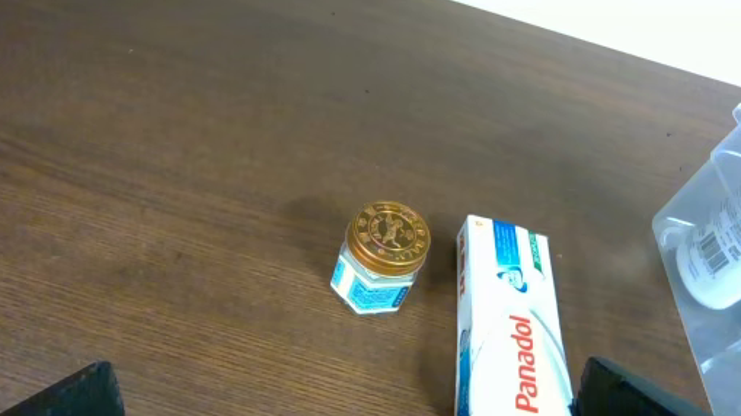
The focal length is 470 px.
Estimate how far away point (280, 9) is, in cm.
45.5
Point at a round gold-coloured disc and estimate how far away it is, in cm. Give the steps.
Pixel: (389, 232)
Opposite edges: (356, 217), (423, 261)
Apparent size = √((423 − 356)² + (261 − 217)²) = 80 px
Actual size ≈ 3.8 cm
Depth = focal length × actual size / apparent size = 470 × 3.8 / 80 = 22.3 cm
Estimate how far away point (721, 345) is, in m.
0.257
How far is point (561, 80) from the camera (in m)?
0.480
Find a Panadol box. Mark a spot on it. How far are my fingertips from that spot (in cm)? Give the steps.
Where the fingertips would meet: at (349, 385), depth ≈ 9.5 cm
Panadol box: at (513, 373), depth ≈ 21.7 cm
Forward = object depth − fingertip depth = 21.7 − 9.5 = 12.2 cm
Right of the fingertips ≈ 7.4 cm
Down from the fingertips ≈ 3.7 cm
Straight-line distance = √(forward² + right² + down²) = √(12.2² + 7.4² + 3.7²) = 14.7 cm
